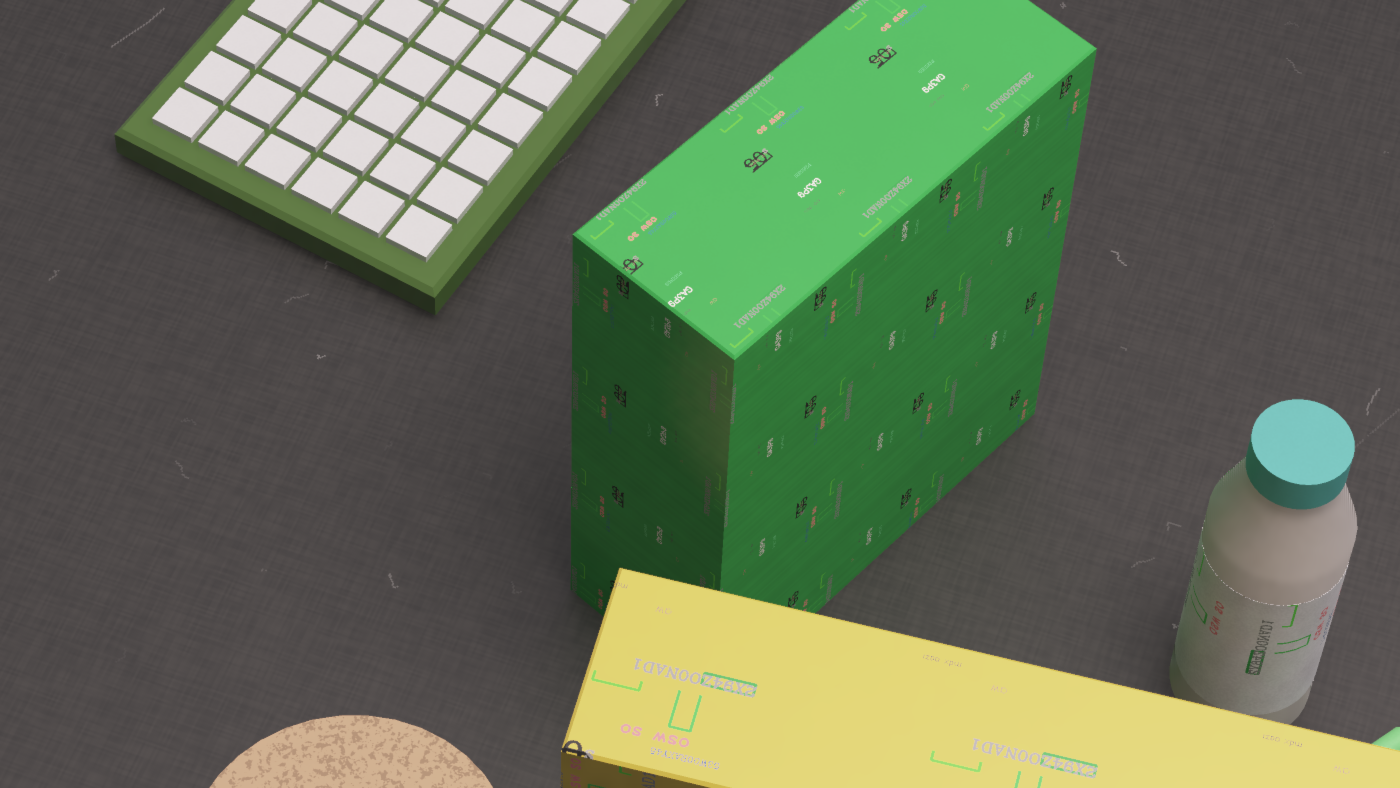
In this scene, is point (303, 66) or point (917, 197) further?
point (303, 66)

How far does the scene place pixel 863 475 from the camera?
125.3 centimetres

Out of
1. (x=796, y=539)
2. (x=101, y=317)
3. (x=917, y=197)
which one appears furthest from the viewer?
(x=101, y=317)

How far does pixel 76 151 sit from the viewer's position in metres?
1.394

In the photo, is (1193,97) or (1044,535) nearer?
(1044,535)

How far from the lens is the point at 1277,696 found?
1.255 meters

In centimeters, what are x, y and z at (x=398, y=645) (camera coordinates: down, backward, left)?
(8.0, -128.5, 9.5)

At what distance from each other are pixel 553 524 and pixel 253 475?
0.326 ft

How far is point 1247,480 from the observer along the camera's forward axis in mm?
1190

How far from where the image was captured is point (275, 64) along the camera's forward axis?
1397mm

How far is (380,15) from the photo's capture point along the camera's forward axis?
1410 millimetres

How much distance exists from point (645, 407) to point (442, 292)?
19.2 cm

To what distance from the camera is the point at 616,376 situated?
3.867ft

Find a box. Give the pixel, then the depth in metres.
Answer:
(824, 302), 1.145 metres

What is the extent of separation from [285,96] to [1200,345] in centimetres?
32.2

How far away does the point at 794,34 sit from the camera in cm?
143.3

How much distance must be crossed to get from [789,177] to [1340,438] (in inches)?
7.03

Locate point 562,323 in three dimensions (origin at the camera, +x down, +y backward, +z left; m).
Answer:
(-0.024, -1.358, 0.046)
